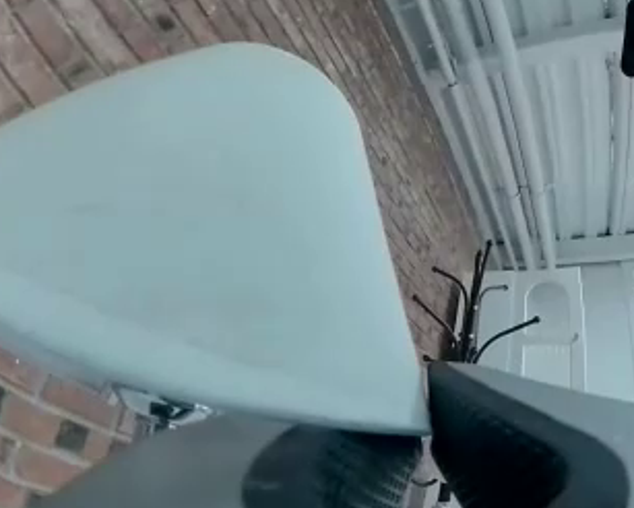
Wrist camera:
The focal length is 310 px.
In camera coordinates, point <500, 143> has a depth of 1.31 m.
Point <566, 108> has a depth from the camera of 1.29 m.
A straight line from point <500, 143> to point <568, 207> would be 1.17 m long.
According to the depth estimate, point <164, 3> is 0.47 m from the camera.
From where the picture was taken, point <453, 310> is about 1.39 m away.
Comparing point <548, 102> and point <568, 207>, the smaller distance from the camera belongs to point <548, 102>.
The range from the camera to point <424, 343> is 1.18 m.
